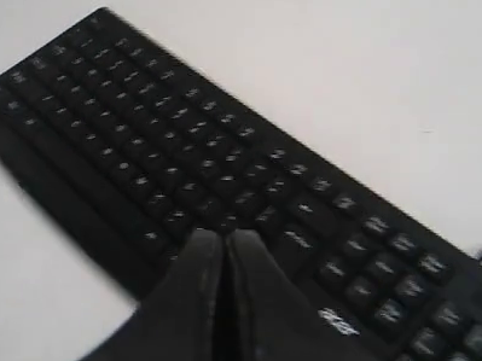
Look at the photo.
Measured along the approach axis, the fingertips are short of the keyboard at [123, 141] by 28.8 centimeters.
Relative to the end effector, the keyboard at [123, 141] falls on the left.
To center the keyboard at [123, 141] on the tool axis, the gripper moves 6.2 centimeters to the left and 7.2 centimeters down.
